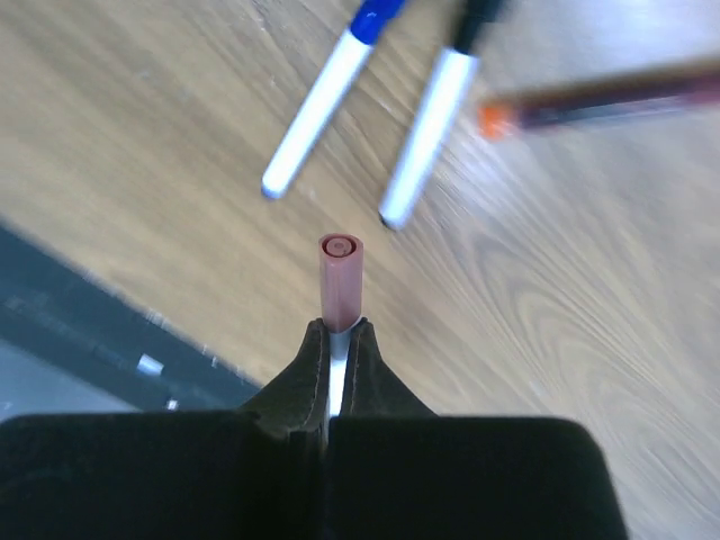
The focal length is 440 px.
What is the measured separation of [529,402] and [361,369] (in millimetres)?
203

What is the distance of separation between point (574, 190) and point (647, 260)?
48 millimetres

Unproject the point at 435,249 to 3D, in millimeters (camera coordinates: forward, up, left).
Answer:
(191, 10, -31)

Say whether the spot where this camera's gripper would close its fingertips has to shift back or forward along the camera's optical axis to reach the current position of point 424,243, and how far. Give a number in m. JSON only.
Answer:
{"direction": "forward", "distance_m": 0.041}

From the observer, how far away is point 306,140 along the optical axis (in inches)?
6.31

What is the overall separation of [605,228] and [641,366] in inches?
3.90

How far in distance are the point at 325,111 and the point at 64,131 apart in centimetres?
11.1

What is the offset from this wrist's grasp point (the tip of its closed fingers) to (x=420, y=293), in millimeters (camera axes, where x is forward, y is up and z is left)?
(63, 10, -33)

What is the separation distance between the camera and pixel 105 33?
5.73 inches

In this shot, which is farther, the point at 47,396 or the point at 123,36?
the point at 47,396

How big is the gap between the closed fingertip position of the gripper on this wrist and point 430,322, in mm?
88

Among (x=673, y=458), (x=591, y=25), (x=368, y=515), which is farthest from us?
(x=673, y=458)

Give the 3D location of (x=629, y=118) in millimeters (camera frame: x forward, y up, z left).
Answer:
(139, 49, -85)

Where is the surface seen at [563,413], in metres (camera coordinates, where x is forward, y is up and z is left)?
(0.269, -0.087, -0.123)

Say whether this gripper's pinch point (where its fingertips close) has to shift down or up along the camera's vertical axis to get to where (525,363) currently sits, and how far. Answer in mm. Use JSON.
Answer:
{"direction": "down", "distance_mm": 30}

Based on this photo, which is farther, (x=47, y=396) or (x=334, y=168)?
(x=47, y=396)

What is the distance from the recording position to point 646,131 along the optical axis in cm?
14.1

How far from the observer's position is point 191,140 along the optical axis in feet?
0.558

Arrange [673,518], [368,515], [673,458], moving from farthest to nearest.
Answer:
[673,518] → [673,458] → [368,515]

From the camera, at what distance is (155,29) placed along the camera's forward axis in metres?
0.142

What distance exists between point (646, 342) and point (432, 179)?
5.46 inches

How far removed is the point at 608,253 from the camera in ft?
0.583

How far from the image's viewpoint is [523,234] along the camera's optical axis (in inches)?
7.01

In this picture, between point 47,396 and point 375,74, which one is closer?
point 375,74

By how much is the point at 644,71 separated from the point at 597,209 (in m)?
0.051

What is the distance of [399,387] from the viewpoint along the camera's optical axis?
89 mm

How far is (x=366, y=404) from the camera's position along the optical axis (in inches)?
3.15
